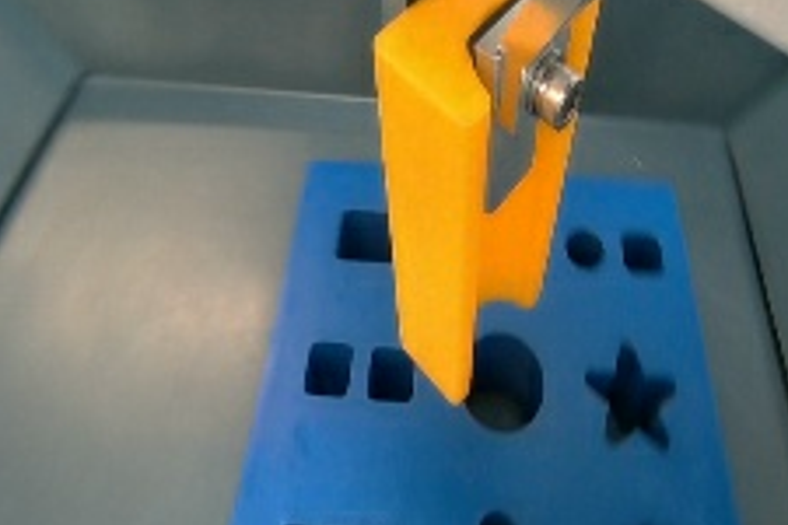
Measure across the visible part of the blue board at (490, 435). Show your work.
True size ~ 22.6 cm
Opposite edges: (253, 435), (719, 435)
Size in the image = 719 - 253 = 466 px
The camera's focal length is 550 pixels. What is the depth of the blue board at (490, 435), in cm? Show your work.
Depth = focal length * true size / size in the image = 550 * 22.6 / 466 = 26.7 cm
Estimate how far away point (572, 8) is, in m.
0.102
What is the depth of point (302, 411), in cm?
27.1
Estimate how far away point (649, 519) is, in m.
0.246
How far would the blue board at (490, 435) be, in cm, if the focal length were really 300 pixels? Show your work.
Depth = focal length * true size / size in the image = 300 * 22.6 / 466 = 14.5 cm
